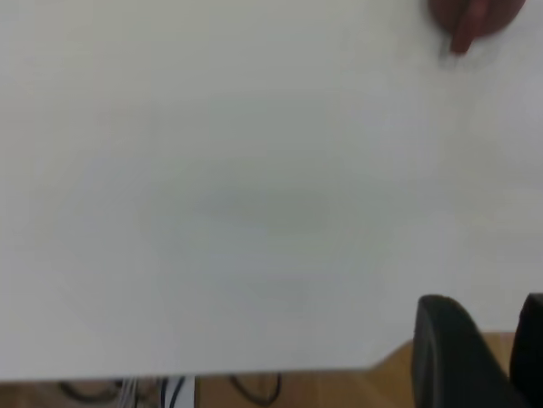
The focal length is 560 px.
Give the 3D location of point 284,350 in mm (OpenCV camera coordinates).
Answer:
(10, 118, 451)

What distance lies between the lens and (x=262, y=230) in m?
0.491

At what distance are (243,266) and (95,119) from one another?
0.206m

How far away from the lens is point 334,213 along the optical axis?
496 mm

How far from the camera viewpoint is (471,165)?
0.511 meters

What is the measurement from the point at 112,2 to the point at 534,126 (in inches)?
17.31

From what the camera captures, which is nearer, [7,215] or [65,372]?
[65,372]

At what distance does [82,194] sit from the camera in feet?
1.667

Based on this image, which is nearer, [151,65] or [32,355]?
[32,355]

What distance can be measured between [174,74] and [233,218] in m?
0.166

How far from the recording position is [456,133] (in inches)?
20.63

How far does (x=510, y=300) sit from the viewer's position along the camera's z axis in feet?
1.517

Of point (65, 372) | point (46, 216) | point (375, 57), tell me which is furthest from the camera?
point (375, 57)

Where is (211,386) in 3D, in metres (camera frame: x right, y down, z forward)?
(-0.105, 0.319, 0.975)

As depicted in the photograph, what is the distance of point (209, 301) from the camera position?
46.8 cm

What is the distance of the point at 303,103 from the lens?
0.540 metres

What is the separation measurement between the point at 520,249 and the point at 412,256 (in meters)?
0.092

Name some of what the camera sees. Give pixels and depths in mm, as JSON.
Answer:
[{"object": "cup", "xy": [477, 9], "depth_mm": 495}]
